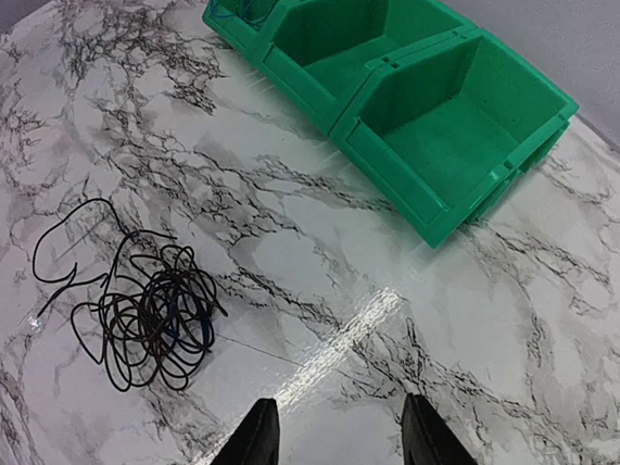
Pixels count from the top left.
Input: Which way should I jog the tool to line it up with the green three-compartment bin at (440, 113), left or right? Answer in a sentence.
Output: With respect to the fingers, the green three-compartment bin at (440, 113) is located on the right.
Input: Where is the green three-compartment bin at (440, 113) vertically relative to where my hand is pointing, in the wrist camera image (cm)? Answer in a sentence.
Output: In the end effector frame, the vertical misalignment between the approach axis and the green three-compartment bin at (440, 113) is 3.4 centimeters up.
Input: Estimate depth: the green three-compartment bin at (440, 113). Answer in cm. Answer in a sentence.
Output: The green three-compartment bin at (440, 113) lies at roughly 34.8 centimeters from the camera.
